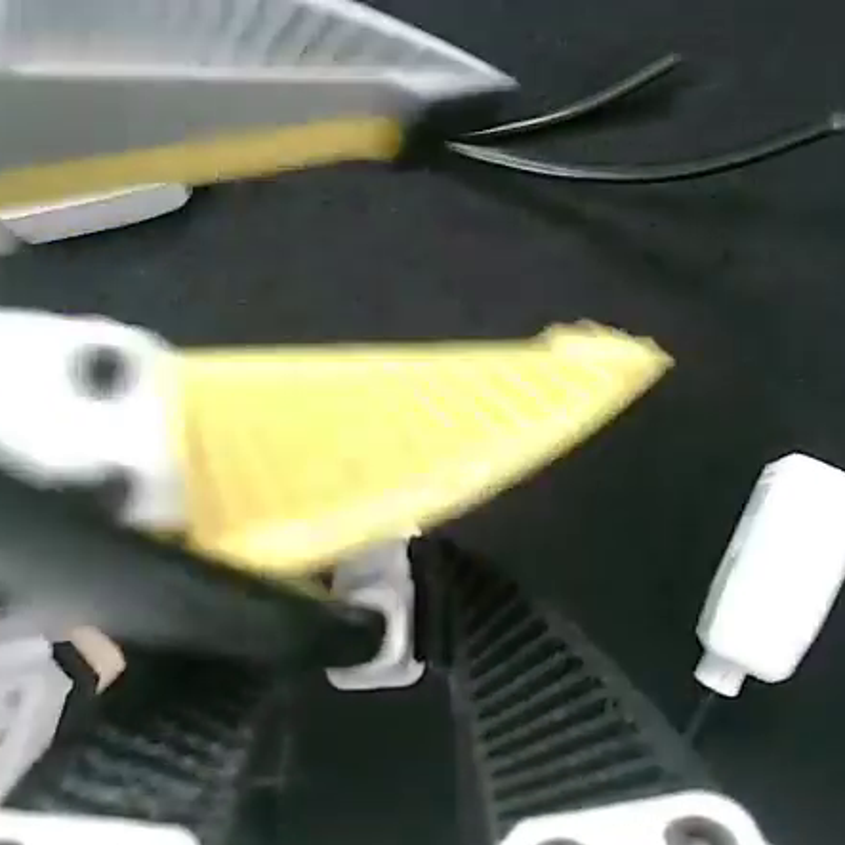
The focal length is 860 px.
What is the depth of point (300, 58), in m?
0.103
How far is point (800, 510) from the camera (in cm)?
19.2
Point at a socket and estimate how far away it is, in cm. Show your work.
Location: (783, 561)
Edges: (725, 697), (831, 464)
Apparent span = sqrt((831 - 725)**2 + (697 - 464)**2) = 256 px
Actual span ~ 6.0 cm
Distance from the camera = focal length * actual span / apparent span = 860 * 6.0 / 256 = 20.2 cm
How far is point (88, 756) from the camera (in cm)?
8.7
